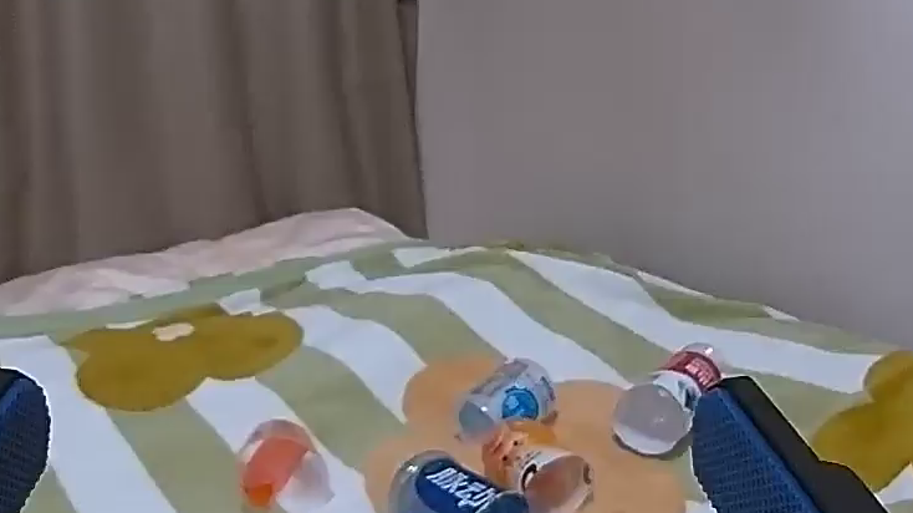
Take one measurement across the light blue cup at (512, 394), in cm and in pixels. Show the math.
Actual size ≈ 8.4 cm
Endpoints: (455, 414), (551, 382)
Size in pixels = sqrt((551 - 455)^2 + (414 - 382)^2) = 101 px
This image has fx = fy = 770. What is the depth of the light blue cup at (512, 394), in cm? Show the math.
Depth = focal length * actual size / size in pixels = 770 * 8.4 / 101 = 64.0 cm
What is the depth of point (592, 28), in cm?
107.0
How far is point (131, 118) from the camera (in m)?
1.209
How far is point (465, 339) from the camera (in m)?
0.743
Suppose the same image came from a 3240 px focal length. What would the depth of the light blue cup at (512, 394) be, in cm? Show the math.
Depth = focal length * actual size / size in pixels = 3240 * 8.4 / 101 = 269.5 cm
